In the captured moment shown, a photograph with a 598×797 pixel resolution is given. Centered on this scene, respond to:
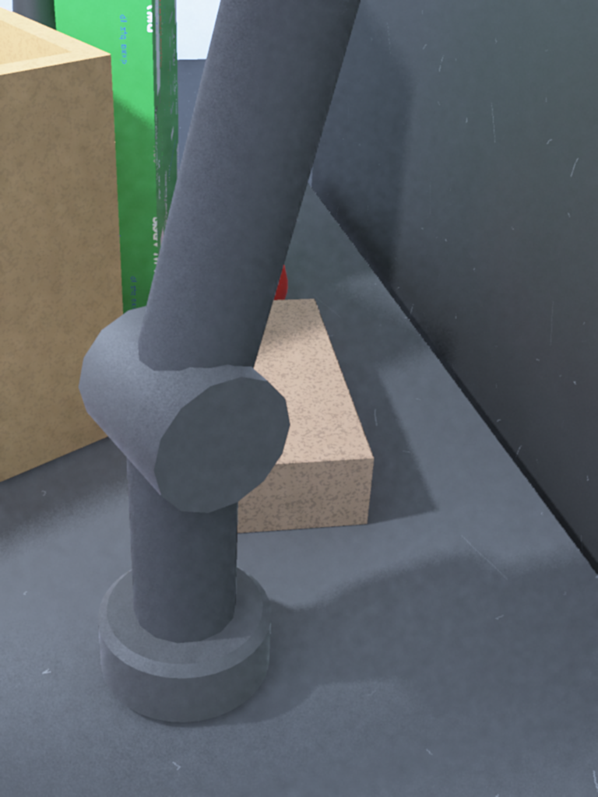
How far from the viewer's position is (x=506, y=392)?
68.5cm

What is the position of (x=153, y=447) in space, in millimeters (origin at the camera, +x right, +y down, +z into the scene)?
(-51, 17, 384)

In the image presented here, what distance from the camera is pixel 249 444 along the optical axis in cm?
40.7

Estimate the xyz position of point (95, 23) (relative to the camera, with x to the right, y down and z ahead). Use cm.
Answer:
(-11.6, -21.3, 62.0)

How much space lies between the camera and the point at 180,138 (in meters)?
2.99

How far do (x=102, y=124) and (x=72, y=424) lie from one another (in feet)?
0.56

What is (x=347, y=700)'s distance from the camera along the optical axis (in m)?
0.48

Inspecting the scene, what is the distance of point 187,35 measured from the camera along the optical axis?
3.57m

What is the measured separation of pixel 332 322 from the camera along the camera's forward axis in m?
0.77

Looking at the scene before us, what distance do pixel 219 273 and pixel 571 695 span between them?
0.854ft

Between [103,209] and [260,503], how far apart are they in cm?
17.3

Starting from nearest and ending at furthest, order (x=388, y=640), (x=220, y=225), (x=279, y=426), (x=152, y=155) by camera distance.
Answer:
(x=220, y=225) < (x=279, y=426) < (x=388, y=640) < (x=152, y=155)

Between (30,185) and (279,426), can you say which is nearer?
(279,426)

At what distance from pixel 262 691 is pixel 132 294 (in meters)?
0.32

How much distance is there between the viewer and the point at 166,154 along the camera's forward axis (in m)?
0.75

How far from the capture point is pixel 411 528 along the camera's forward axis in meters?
0.58

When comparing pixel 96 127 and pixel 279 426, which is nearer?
pixel 279 426

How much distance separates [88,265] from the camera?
0.57 m

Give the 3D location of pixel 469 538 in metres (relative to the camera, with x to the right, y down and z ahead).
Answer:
(0.091, 0.075, 0.581)

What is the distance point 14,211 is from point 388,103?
383 mm

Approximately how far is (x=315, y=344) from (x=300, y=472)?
0.12 m

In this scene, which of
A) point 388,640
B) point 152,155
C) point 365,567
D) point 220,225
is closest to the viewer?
point 220,225
